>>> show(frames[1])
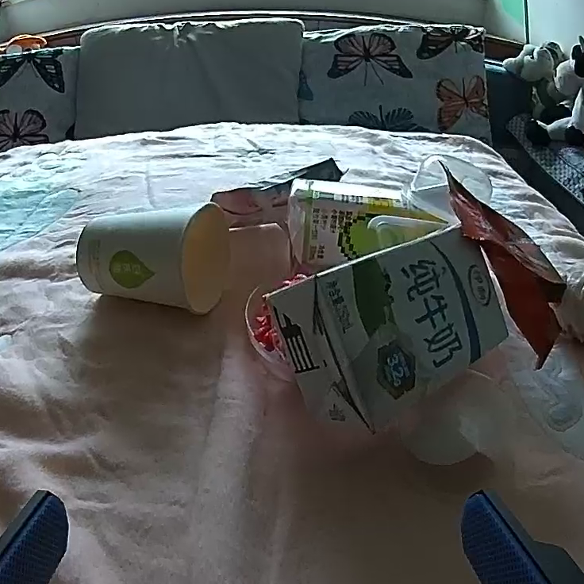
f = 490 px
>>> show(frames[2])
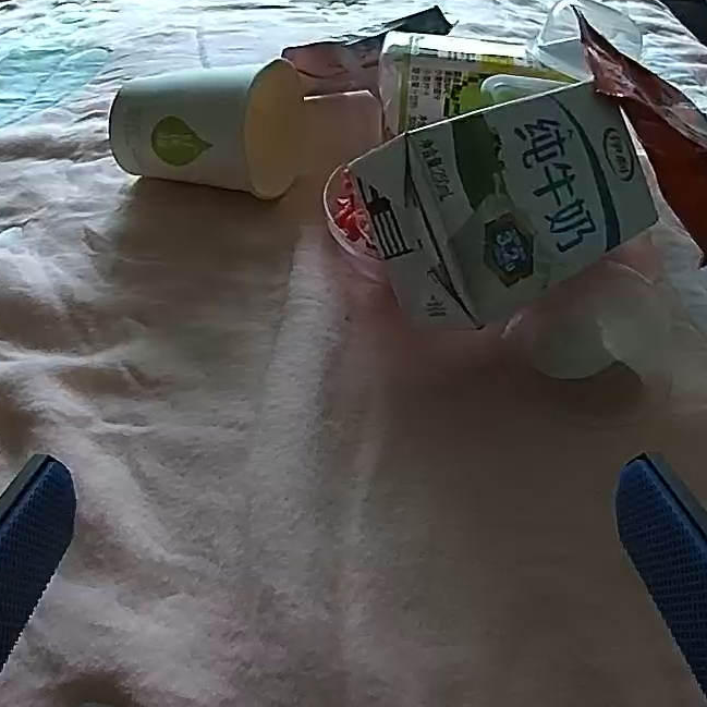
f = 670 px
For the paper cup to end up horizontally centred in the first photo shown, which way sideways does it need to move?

right

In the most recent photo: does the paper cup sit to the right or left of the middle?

left

